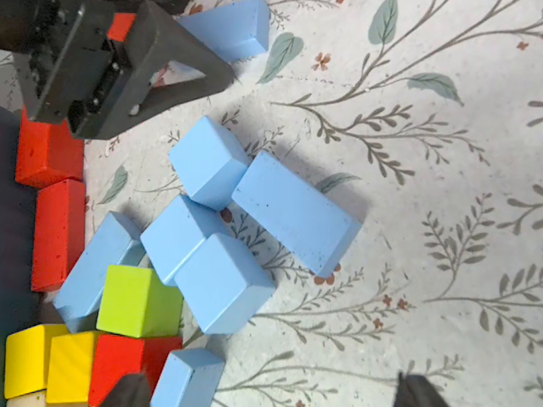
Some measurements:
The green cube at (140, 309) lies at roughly 21.9 centimeters from the camera.
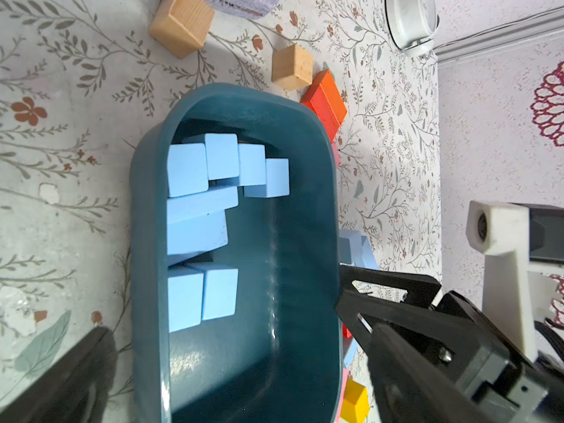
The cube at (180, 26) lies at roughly 19.1 centimeters from the camera.
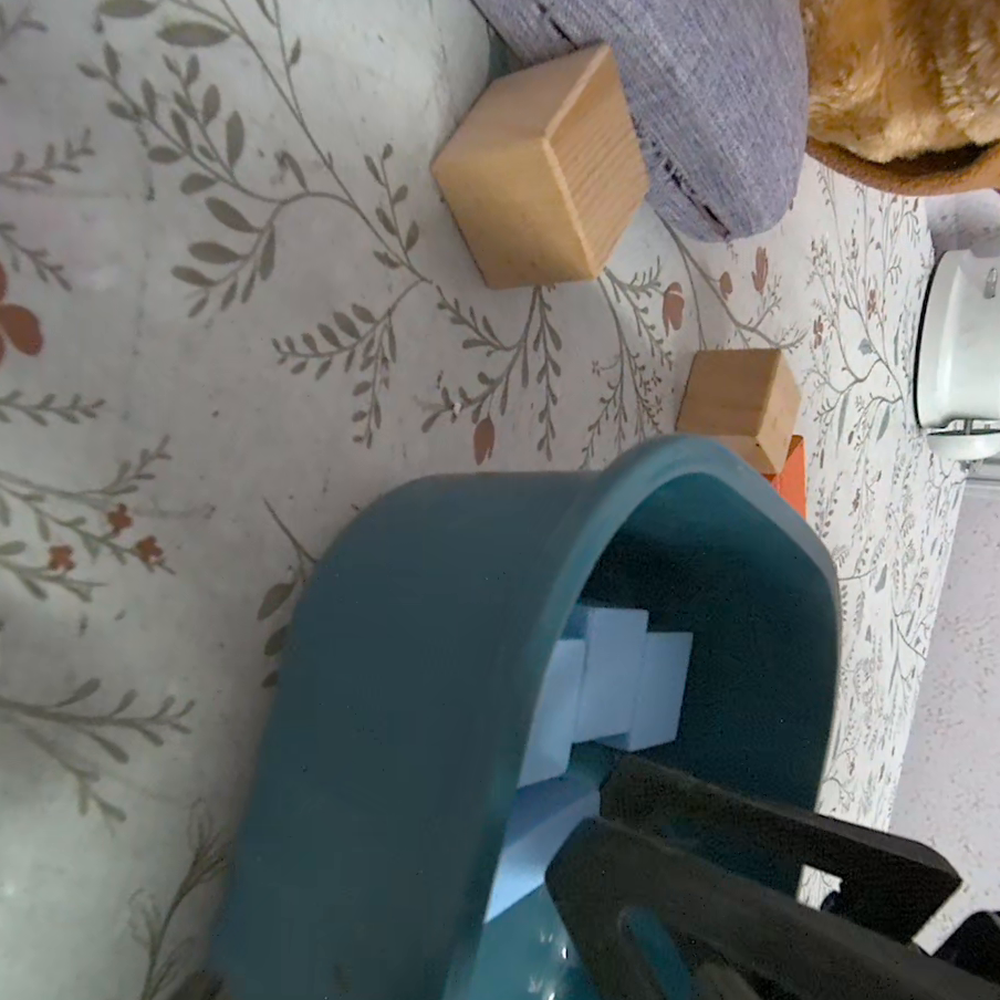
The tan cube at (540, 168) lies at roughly 14.1 centimeters from the camera.
